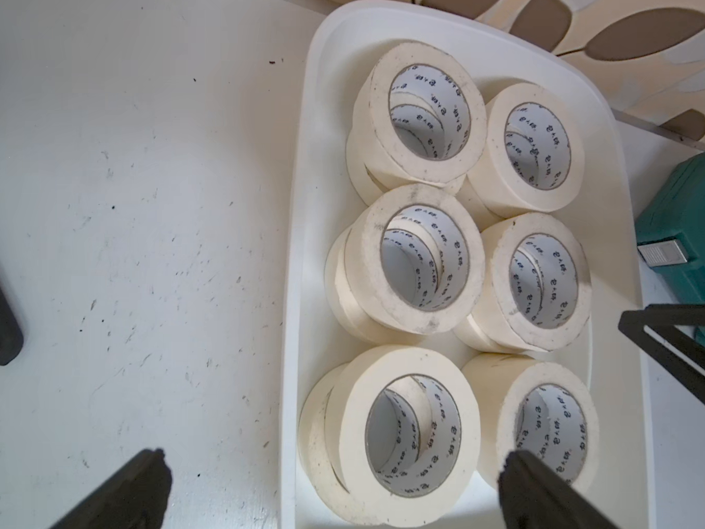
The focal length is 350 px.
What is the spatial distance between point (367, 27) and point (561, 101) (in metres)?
0.211

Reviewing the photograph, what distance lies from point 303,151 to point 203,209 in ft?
0.374

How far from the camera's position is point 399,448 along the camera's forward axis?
31.3cm

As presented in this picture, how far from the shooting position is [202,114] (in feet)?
0.991

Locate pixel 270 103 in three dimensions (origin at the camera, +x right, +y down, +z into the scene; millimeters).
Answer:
(-77, -141, 326)

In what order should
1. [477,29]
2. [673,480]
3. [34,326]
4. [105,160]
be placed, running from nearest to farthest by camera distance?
[34,326], [105,160], [477,29], [673,480]

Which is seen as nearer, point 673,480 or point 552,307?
point 552,307

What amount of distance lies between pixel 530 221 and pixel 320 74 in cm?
22.0

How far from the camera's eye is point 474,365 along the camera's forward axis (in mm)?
344

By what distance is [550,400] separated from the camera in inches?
13.26

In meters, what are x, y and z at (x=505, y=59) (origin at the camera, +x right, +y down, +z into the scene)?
(0.141, -0.178, 0.332)

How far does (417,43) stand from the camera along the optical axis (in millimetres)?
302

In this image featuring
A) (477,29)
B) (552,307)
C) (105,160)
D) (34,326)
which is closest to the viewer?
(34,326)

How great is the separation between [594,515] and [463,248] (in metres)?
0.237

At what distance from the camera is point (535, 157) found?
1.194 ft

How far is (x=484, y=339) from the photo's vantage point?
1.088 feet

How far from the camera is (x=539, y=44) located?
0.434m

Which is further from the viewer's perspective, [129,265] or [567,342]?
[567,342]

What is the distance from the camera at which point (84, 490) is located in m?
0.238

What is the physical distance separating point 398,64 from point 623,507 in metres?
0.427

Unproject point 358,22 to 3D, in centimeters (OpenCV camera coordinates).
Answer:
(0.4, -17.7, 27.5)

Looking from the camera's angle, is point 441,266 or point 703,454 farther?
point 703,454

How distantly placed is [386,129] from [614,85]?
411mm
